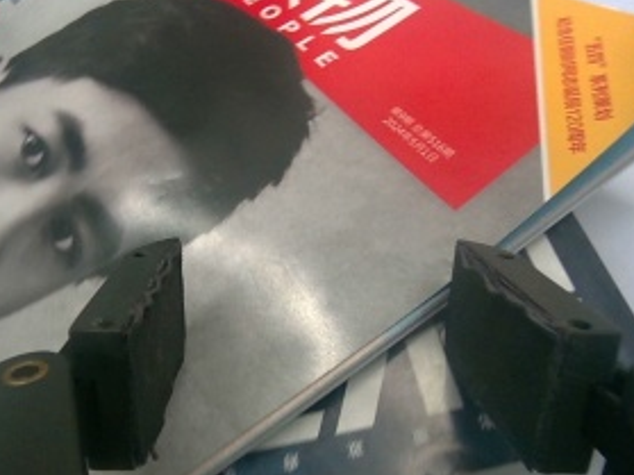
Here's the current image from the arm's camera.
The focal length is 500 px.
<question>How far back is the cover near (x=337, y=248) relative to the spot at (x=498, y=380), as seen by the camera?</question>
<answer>22 millimeters</answer>
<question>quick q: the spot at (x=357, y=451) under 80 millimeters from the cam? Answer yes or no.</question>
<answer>no</answer>
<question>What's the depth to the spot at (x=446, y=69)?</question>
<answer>131 millimeters</answer>
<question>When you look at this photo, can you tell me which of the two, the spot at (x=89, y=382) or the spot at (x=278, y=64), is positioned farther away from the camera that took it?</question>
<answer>the spot at (x=278, y=64)</answer>
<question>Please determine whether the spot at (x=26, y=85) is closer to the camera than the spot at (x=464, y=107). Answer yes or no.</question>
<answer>no</answer>
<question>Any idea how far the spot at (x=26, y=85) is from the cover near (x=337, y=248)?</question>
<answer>123 millimeters</answer>
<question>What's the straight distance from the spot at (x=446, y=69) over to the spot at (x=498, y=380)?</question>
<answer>84 millimeters</answer>
